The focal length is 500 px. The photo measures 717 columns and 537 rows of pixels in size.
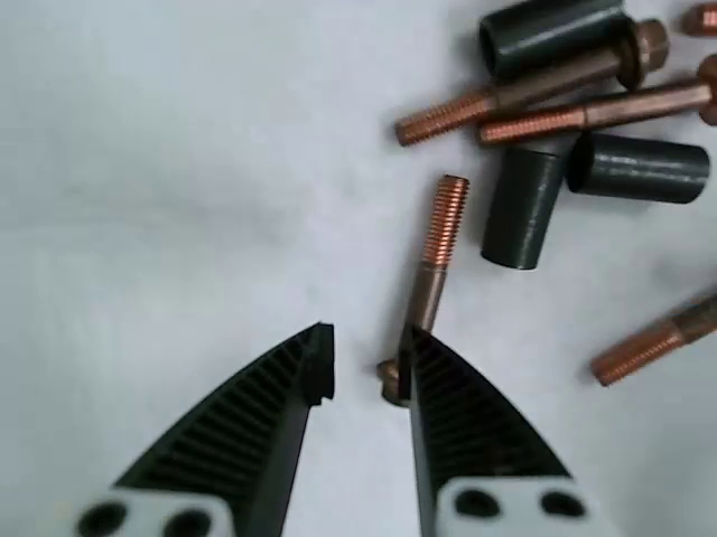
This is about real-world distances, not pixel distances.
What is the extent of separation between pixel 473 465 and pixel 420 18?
126mm

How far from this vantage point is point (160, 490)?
77 millimetres

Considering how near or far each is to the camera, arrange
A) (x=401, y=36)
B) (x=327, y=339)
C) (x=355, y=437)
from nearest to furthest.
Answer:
(x=327, y=339) → (x=401, y=36) → (x=355, y=437)

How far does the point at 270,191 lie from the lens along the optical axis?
16.3 cm

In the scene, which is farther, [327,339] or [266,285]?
[266,285]

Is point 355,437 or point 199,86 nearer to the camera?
point 199,86

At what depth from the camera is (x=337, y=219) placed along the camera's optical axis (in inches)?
6.49

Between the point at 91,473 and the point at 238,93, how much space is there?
151 mm

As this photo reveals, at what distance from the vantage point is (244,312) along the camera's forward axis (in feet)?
0.570

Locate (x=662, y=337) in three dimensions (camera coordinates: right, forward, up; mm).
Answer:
(99, 165, -23)

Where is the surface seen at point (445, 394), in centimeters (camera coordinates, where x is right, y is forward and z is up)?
(1.8, 10.6, -2.7)

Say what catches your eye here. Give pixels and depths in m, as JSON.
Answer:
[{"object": "copper bolt", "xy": [431, 263], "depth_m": 0.160}]

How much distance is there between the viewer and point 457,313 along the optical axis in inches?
6.78

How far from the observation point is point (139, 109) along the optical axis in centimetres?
15.8

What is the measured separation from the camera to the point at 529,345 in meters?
0.175

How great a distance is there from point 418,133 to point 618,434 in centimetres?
13.0

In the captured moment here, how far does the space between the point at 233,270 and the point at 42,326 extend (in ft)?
0.234

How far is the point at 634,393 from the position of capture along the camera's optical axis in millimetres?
178
